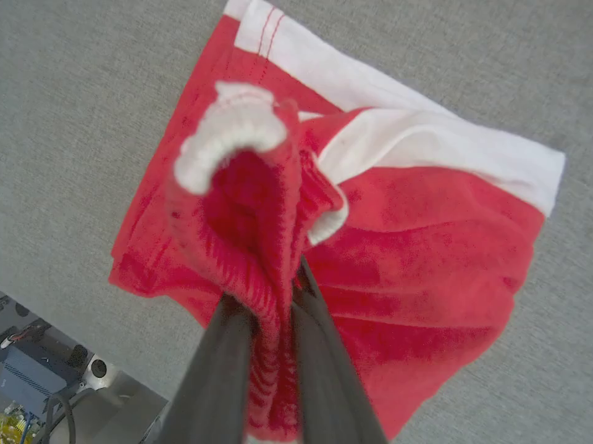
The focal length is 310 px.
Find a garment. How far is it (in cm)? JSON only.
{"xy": [409, 164], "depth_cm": 13.5}
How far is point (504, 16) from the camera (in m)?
0.13
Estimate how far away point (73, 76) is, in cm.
16.7
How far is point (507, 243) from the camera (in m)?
0.13
